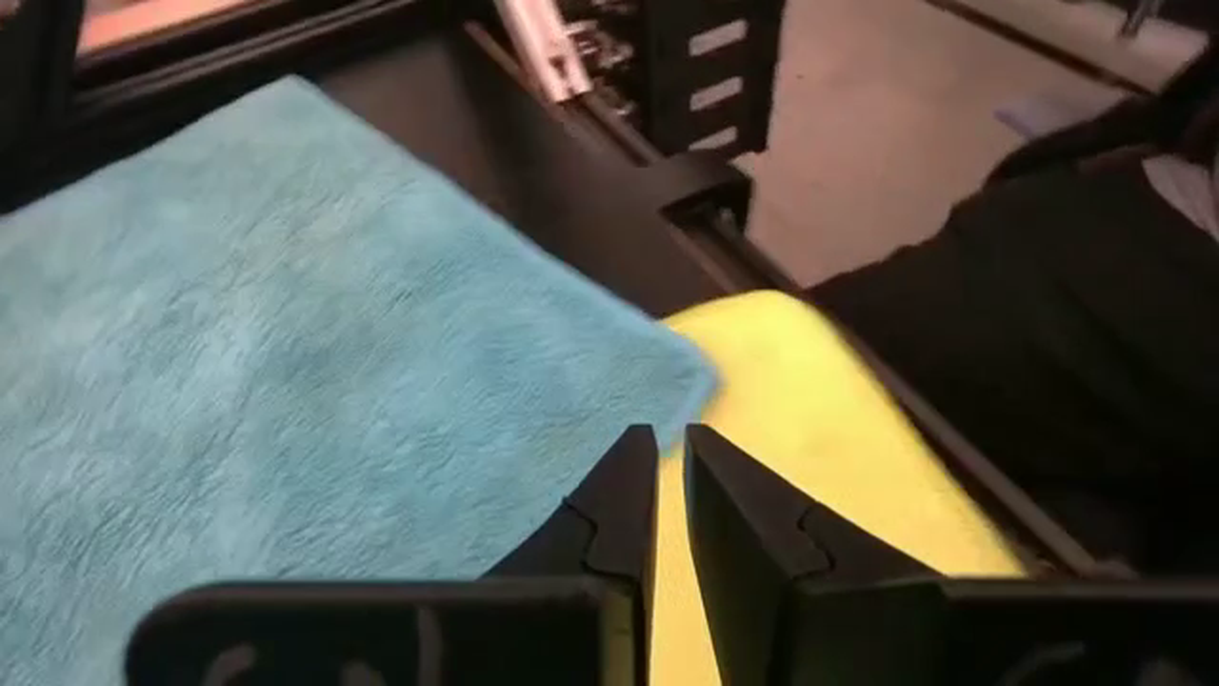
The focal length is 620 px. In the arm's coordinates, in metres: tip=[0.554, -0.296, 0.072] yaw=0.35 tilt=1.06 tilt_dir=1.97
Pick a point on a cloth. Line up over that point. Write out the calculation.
Cloth: at (802, 408)
Spot straight below the gripper: (678, 566)
Error right in the image: about 0.037 m
Error up in the image: about 0.043 m
Image right, in the arm's axes = (cos(yaw), sin(yaw)) = (cos(0.35), sin(0.35)) = (0.939, 0.343)
Image up, in the arm's axes = (-sin(yaw), cos(yaw)) = (-0.343, 0.939)
Move = error right * image right + error up * image up = 0.037 * (0.939, 0.343) + 0.043 * (-0.343, 0.939) = (0.020, 0.053) m
Goal = tip + move = (0.554, -0.296) + (0.020, 0.053) = (0.574, -0.243) m
Distance to move = sqrt(0.020^2 + 0.053^2) = 0.057 m
Lined up to begin with (within 0.02 m)? 0.057 >= 0.02, so no
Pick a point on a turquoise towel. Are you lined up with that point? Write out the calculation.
Turquoise towel: at (324, 383)
Spot straight below the gripper: (678, 566)
Error right in the image: about -0.107 m
Error up in the image: about 0.062 m
Image right, in the arm's axes = (cos(yaw), sin(yaw)) = (cos(0.35), sin(0.35)) = (0.939, 0.343)
Image up, in the arm's axes = (-sin(yaw), cos(yaw)) = (-0.343, 0.939)
Move = error right * image right + error up * image up = -0.107 * (0.939, 0.343) + 0.062 * (-0.343, 0.939) = (-0.122, 0.022) m
Goal = tip + move = (0.554, -0.296) + (-0.122, 0.022) = (0.432, -0.274) m
Distance to move = sqrt((-0.122)^2 + 0.022^2) = 0.124 m
Lined up (within 0.02 m)? 0.124 >= 0.02, so no
